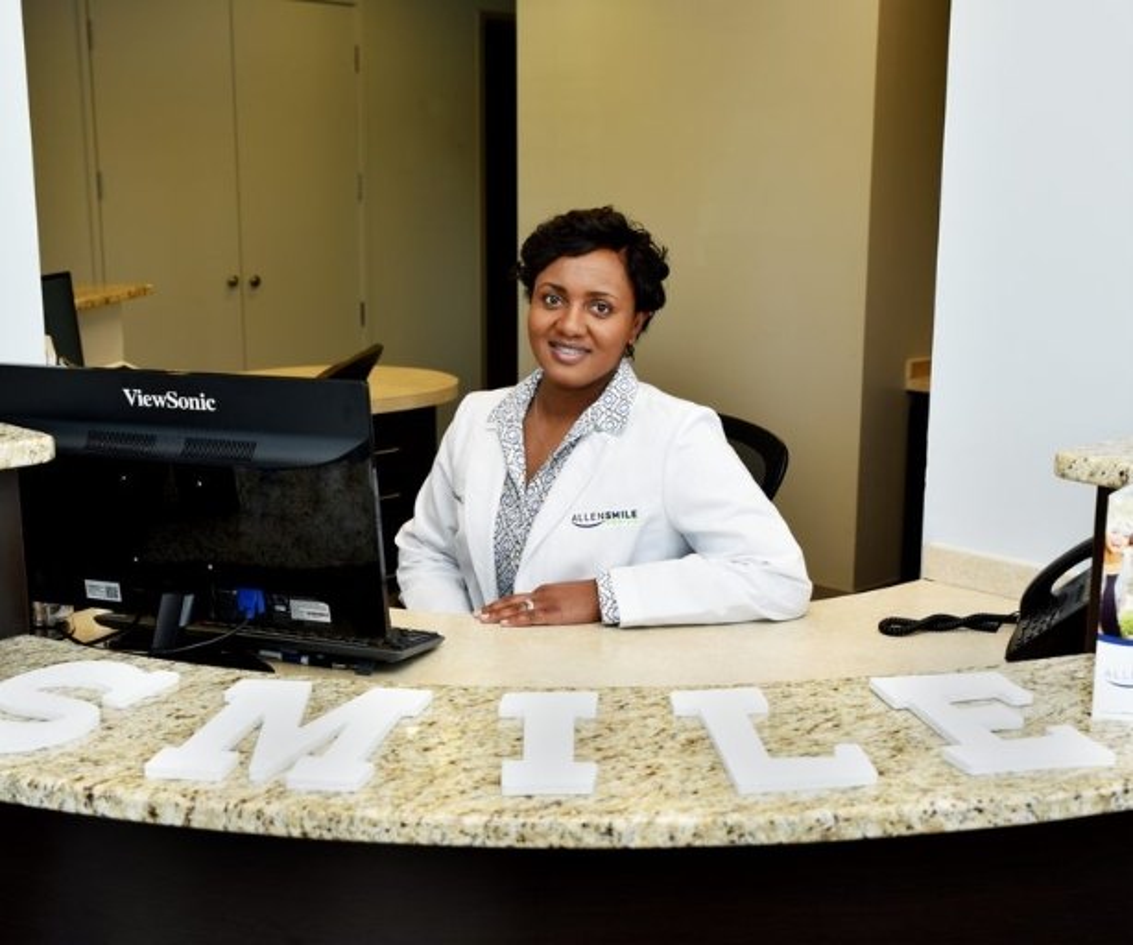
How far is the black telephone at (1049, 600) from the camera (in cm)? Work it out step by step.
Opposite edges: (1081, 541), (1072, 655)
Real size across the line of sight ~ 15.0 cm
Apparent size = sqrt((1081 - 1072)**2 + (655 - 541)**2) = 114 px
Focal length ~ 1470 px
Distance from the camera = focal length * real size / apparent size = 1470 * 15.0 / 114 = 193.4 cm
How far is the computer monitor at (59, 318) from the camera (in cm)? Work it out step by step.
Opposite edges: (53, 272), (67, 364)
Real size across the line of sight ~ 25.0 cm
Apparent size = sqrt((67 - 53)**2 + (364 - 272)**2) = 93 px
Distance from the camera = focal length * real size / apparent size = 1470 * 25.0 / 93 = 395.2 cm
